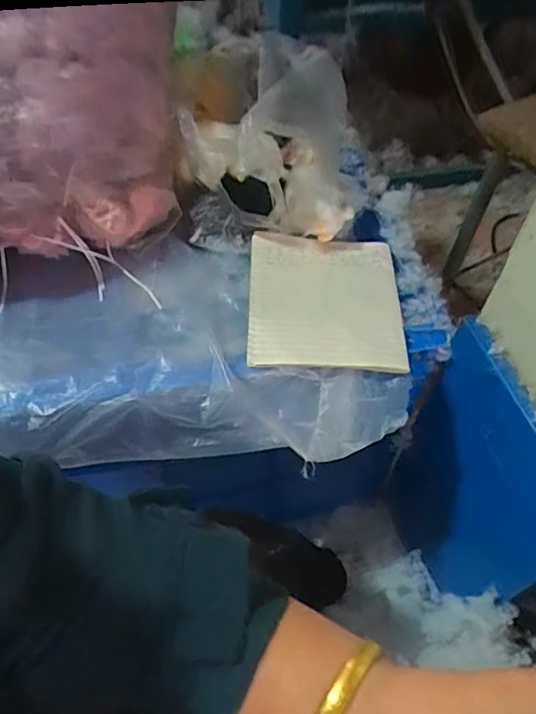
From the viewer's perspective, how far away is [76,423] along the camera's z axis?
579 millimetres

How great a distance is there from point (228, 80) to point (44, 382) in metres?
0.50

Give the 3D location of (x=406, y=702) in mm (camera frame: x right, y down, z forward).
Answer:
(59, 147, 243)

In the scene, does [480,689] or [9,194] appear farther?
[9,194]

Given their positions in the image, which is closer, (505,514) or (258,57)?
(505,514)

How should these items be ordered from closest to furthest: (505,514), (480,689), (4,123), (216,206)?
(480,689) < (4,123) < (505,514) < (216,206)

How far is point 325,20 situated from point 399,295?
2.208ft

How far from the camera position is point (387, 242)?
0.72 meters

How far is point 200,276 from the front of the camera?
68.3cm

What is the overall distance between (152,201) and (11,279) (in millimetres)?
188

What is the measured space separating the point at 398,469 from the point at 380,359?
0.36 meters

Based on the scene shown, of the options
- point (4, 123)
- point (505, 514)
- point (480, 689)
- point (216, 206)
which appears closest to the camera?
point (480, 689)

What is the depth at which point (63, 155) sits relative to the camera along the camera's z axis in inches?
23.07

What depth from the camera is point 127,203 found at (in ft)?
2.23

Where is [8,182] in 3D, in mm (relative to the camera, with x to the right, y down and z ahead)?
(-261, -176, 576)

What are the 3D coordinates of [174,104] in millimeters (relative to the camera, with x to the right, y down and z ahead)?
(-125, -338, 764)

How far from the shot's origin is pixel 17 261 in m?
0.67

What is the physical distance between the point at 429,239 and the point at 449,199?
22.9 centimetres

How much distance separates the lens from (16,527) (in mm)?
265

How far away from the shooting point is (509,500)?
0.61 m

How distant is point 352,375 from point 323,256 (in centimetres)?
17.1

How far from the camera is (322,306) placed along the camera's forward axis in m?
0.67
